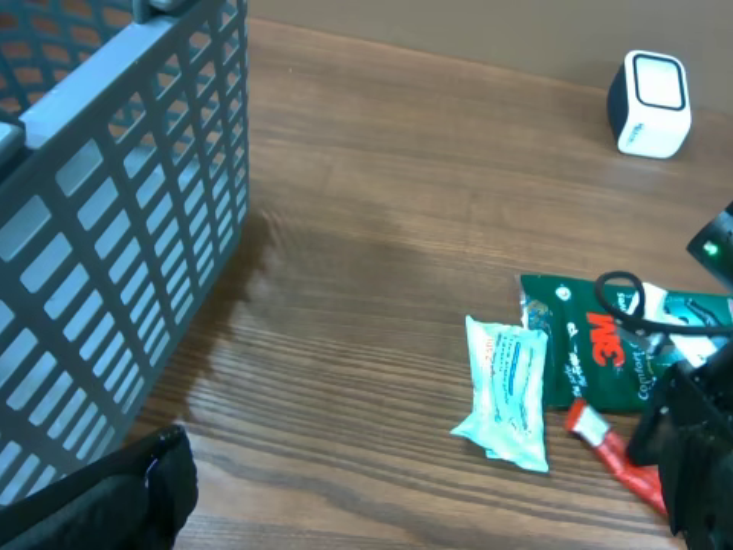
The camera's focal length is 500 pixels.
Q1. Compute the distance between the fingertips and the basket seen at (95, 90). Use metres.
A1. 0.214m.

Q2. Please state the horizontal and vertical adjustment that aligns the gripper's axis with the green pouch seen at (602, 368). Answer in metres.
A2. Right by 0.153m, down by 0.204m.

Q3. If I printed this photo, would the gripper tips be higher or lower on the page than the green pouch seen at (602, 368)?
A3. Lower.

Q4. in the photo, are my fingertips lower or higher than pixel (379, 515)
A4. Higher.

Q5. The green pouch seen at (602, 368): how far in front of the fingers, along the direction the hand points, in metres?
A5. 0.299m.

